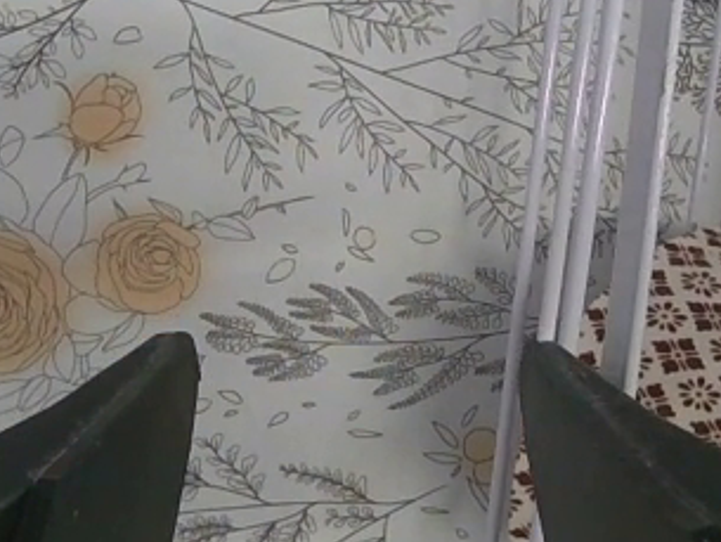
- So how far is pixel 171,256 from pixel 473,342? I need it in inches.
- 3.3 inches
- Depth order question: does pixel 658,510 come after pixel 473,342 going away from the camera? Reply YES or NO.
- NO
- Which one is closer to the lens, pixel 34,455 or pixel 462,448, in this image?
- pixel 34,455
- Estimate depth: pixel 65,62. I need it in inches.
- 9.0 inches
- distance camera pixel 485,138
I need it in inches.
- 9.7 inches
- What's the distance from my viewpoint to pixel 171,256? I need it in inches.
- 9.5 inches
